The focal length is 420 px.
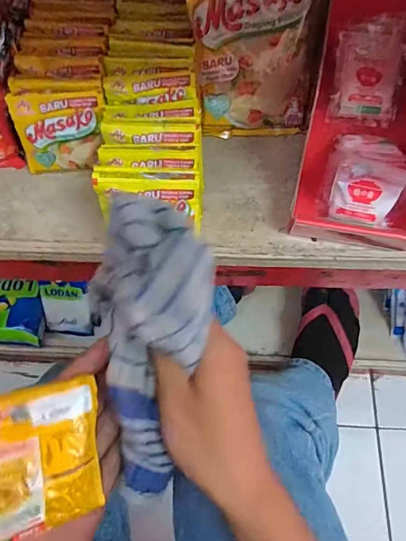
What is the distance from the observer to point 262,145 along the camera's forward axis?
0.455 metres

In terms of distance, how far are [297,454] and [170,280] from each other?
0.172 meters

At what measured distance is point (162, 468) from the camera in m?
0.268

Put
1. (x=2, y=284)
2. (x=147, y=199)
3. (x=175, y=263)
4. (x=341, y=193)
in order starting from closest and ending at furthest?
(x=175, y=263) < (x=147, y=199) < (x=341, y=193) < (x=2, y=284)

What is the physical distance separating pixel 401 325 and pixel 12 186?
673 millimetres

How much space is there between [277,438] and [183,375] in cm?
10.2

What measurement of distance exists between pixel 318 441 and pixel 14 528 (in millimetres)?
230

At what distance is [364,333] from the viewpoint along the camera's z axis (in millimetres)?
809

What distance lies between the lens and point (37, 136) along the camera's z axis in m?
0.410

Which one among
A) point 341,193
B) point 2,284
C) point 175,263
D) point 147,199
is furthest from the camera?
point 2,284

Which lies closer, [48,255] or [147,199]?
[147,199]

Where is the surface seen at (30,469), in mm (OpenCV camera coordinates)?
(-90, 104, 222)

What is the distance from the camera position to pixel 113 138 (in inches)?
14.67

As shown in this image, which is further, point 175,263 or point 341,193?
point 341,193

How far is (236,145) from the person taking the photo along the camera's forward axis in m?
0.451

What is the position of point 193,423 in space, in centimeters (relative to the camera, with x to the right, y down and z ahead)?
(-0.5, 9.0, 24.9)

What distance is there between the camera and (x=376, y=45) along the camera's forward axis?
433 mm

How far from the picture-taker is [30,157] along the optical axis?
0.426 meters

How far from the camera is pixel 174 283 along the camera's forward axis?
0.236m

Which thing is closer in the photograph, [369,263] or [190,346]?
[190,346]

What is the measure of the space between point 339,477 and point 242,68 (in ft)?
2.393

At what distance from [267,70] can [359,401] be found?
0.637 metres

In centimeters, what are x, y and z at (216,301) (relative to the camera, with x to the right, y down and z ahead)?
(2.5, 5.6, 75.3)
